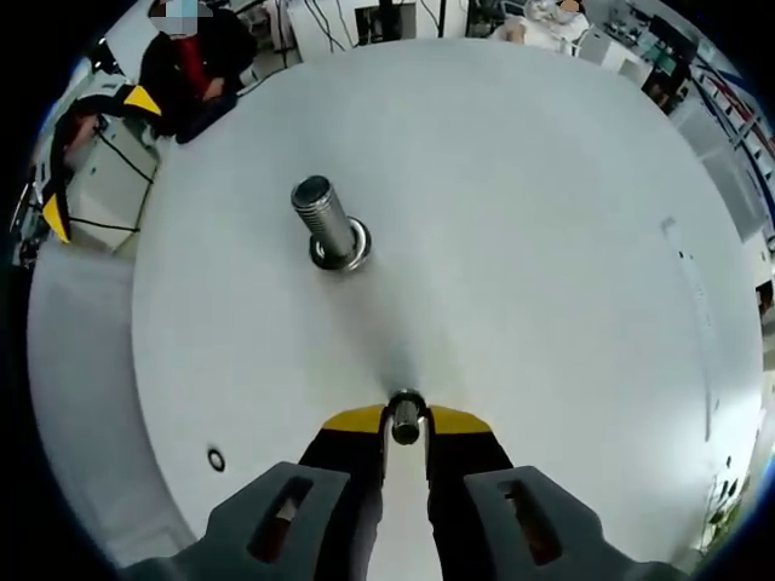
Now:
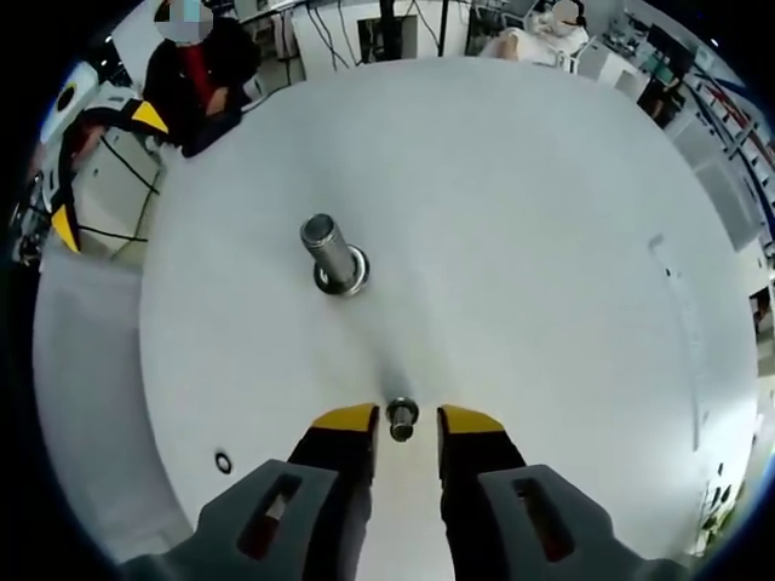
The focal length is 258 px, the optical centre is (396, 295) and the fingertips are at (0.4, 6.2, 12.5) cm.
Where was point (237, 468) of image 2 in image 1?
[229, 465]
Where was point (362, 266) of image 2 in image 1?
[363, 240]
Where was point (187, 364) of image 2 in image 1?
[179, 355]
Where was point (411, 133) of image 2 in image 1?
[413, 109]
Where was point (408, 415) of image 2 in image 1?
[414, 409]
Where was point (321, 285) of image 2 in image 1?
[317, 260]
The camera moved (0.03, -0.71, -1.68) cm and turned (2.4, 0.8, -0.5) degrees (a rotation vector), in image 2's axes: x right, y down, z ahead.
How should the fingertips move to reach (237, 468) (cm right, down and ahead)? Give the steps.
Same point in image 1: (229, 465)
Lens distortion: too large to triangulate
Depth ~ 13.6 cm
Right of the camera ~ -12.3 cm
Down from the camera ~ 13.4 cm
From the fingertips = (right, down, depth) - fingertips = (-12.3, 13.4, 13.6) - (0.4, 6.2, 12.5) = (-12.7, 7.2, 1.1) cm
Would the fingertips close on that exact spot? no
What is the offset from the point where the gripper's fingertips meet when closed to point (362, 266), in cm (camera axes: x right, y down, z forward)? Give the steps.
Same point in image 1: (363, 240)
Lens distortion: too large to triangulate
Depth ~ 16.2 cm
Right of the camera = (x - centre x) * depth / focal length = (362 - 396) * 16.2 / 258 = -2.1 cm
Down from the camera = (y - centre y) * depth / focal length = (266 - 295) * 16.2 / 258 = -1.8 cm
From the fingertips = (right, down, depth) - fingertips = (-2.1, -1.8, 16.2) - (0.4, 6.2, 12.5) = (-2.5, -8.0, 3.7) cm
Would the fingertips close on that exact spot? no
